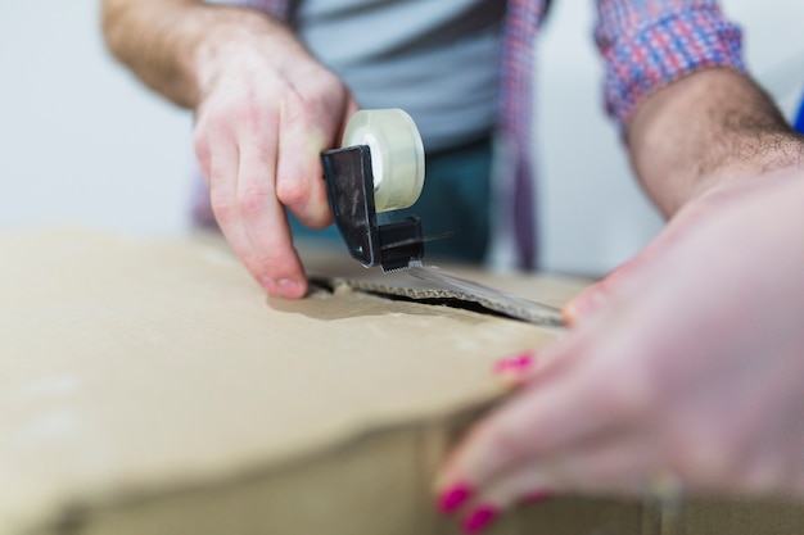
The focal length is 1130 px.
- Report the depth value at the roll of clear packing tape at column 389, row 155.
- Roughly 43.2 cm.
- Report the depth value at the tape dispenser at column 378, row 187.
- Roughly 43.6 cm.
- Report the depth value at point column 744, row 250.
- Roughly 32.1 cm.
